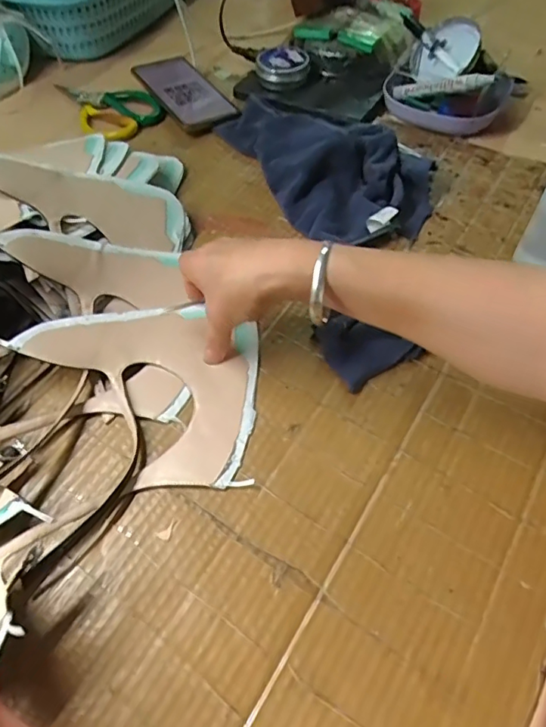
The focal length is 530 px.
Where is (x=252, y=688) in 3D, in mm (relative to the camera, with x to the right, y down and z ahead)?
(-12, 193, 315)

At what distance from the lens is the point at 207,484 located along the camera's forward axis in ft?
1.272

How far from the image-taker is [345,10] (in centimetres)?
67.2

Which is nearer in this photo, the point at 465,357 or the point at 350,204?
the point at 465,357

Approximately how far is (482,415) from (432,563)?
0.411 ft

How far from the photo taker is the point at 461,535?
362mm

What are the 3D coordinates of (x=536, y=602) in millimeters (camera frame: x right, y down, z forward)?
(166, 151, 333)

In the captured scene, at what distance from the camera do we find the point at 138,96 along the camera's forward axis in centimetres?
67.6

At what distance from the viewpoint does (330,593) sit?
0.344 m

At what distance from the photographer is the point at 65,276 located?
0.449 m

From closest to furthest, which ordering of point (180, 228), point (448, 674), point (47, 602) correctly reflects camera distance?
1. point (448, 674)
2. point (47, 602)
3. point (180, 228)

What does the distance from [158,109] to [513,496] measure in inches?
23.24

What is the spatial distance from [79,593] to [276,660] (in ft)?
0.448

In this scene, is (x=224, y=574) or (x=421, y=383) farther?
(x=421, y=383)

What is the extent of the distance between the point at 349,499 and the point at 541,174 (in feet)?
1.425

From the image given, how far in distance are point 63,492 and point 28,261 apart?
0.613ft

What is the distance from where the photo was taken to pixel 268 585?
34.8cm

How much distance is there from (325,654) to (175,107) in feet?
2.021

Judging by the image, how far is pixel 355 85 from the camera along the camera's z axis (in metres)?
0.695

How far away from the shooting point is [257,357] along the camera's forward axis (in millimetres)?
452

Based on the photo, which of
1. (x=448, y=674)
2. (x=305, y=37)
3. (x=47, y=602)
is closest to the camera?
(x=448, y=674)

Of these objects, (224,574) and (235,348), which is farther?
(235,348)

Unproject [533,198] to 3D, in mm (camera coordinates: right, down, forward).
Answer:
(276, -175, 561)
